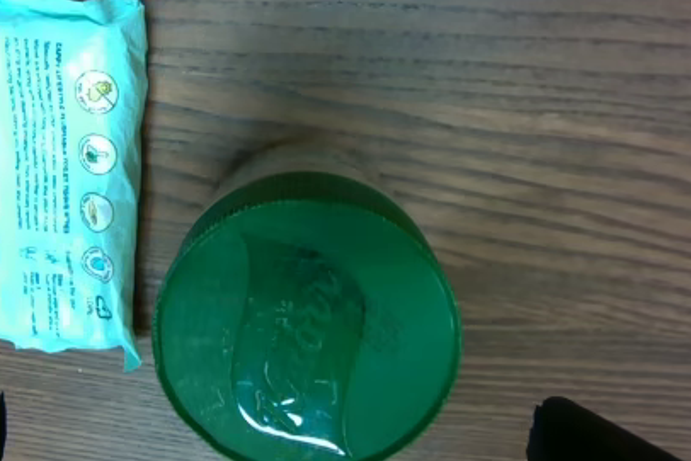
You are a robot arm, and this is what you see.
Question: In the camera's image, would moving the teal packet @ (x=19, y=58) straight to the left head it toward the green-lidded jar?
A) no
B) yes
Answer: A) no

Question: Leaving out the nearer of the green-lidded jar and the teal packet @ (x=19, y=58) to the camera, is the teal packet @ (x=19, y=58) the one left?
A) yes
B) no
Answer: A) yes

Question: After a 180-degree roll of the camera about its lens axis, is the green-lidded jar pictured to the left or right of the teal packet @ (x=19, y=58)?
A) right
B) left
Answer: B) left

Question: If a flash went off at the camera, which object would its light reach last, the teal packet @ (x=19, y=58) or the green-lidded jar?
A) the teal packet
B) the green-lidded jar
Answer: A) the teal packet

Question: If this photo were rotated 180 degrees, which would then sit nearer the top edge, the teal packet @ (x=19, y=58) or the green-lidded jar?
A) the green-lidded jar
B) the teal packet
Answer: A) the green-lidded jar

